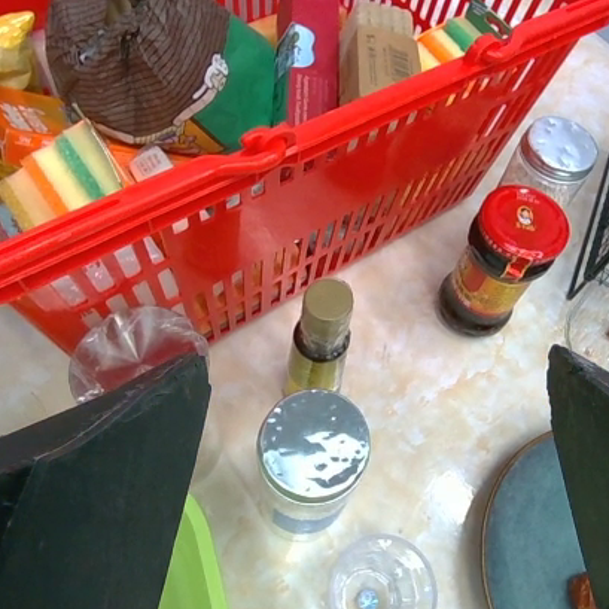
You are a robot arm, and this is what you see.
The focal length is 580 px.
### To shift a digital zoom from framing the silver-lidded jar at (x=314, y=434) to framing the red-lidded jar at (x=520, y=225), which horizontal direction must the view pan in the image, left or right?
right

### If this image were a map with north pointing up, which of the silver-lidded jar at (x=314, y=434) or the small bottle at (x=322, y=332) would lie further north?
the small bottle

### If someone said the camera shows the red-lidded jar at (x=520, y=225) on the gripper's left, would you agree or disagree?
disagree

